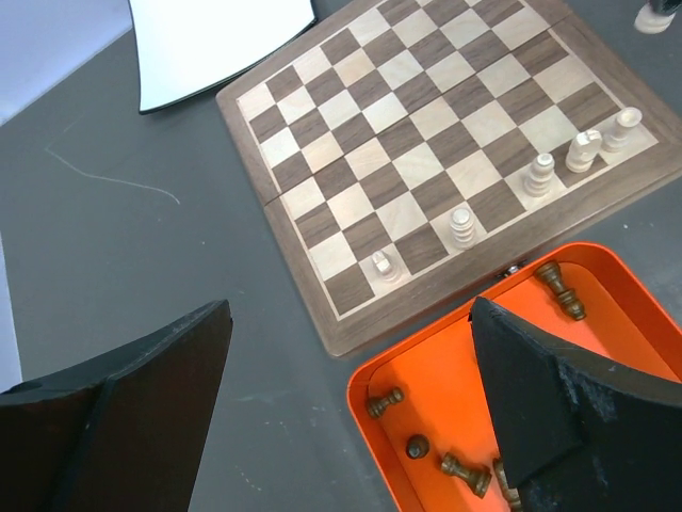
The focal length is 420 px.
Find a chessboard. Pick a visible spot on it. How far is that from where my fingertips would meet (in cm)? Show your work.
Where the fingertips would meet: pixel (349, 310), depth ≈ 14.9 cm
Chessboard: pixel (426, 96), depth ≈ 33.6 cm
Forward = object depth - fingertip depth = 33.6 - 14.9 = 18.7 cm
Right of the fingertips ≈ 6.4 cm
Down from the fingertips ≈ -14.9 cm
Distance = √(forward² + right² + down²) = √(18.7² + 6.4² + (-14.9)²) = 24.8 cm
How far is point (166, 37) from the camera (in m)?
0.470
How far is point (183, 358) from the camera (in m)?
0.109
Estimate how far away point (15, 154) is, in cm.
53.0
